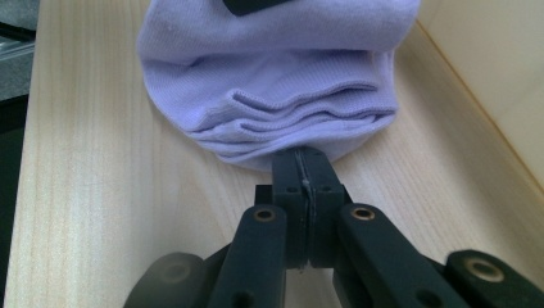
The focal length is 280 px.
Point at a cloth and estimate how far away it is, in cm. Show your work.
Position in the image: (268, 80)
Edges: (146, 85), (393, 85)
Size in the image = 393 - 146 = 247 px
Physical size ≈ 9.0 cm
Distance = focal length · physical size / size in the image = 280 · 9.0 / 247 = 10.2 cm
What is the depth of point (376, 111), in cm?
9.5
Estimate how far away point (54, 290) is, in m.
0.101
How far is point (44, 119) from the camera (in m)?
0.135
